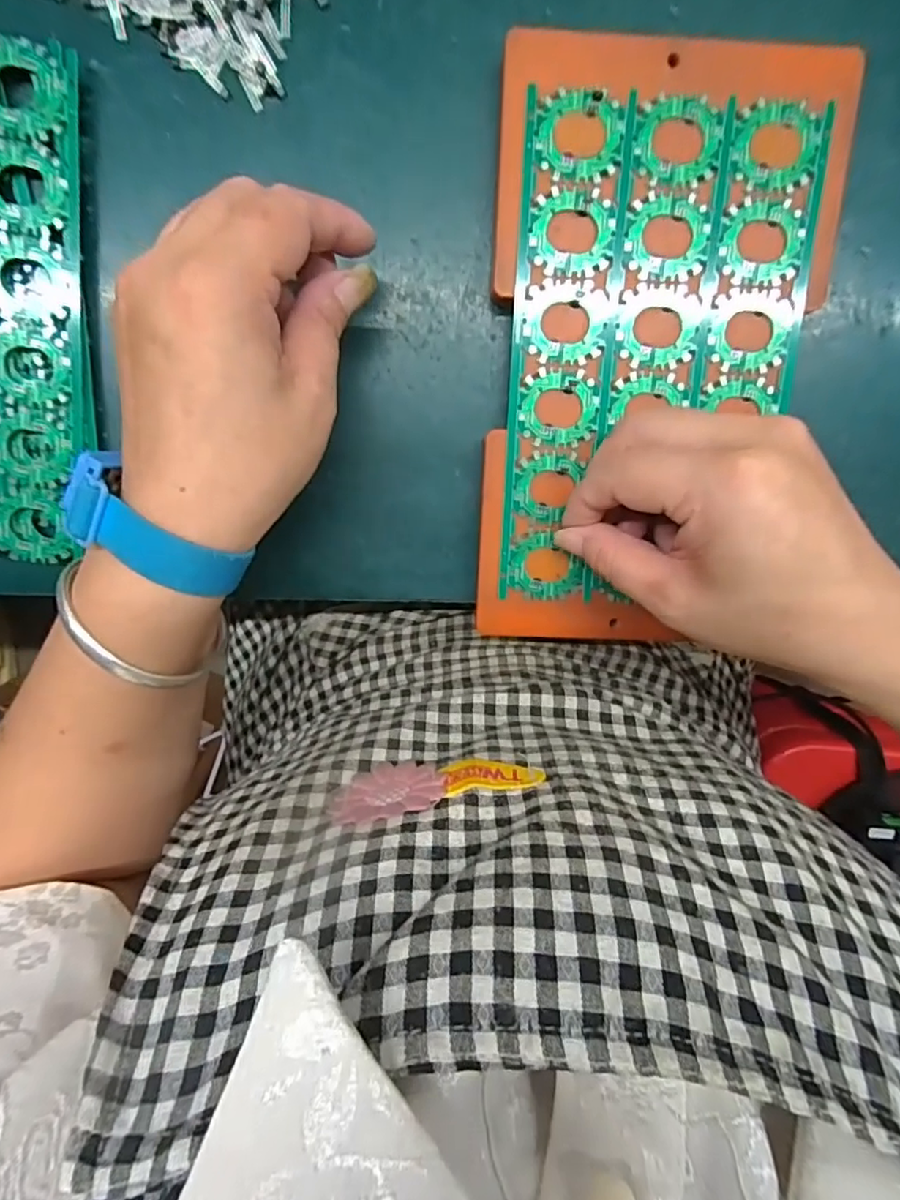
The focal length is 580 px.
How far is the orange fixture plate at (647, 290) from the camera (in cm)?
25.0
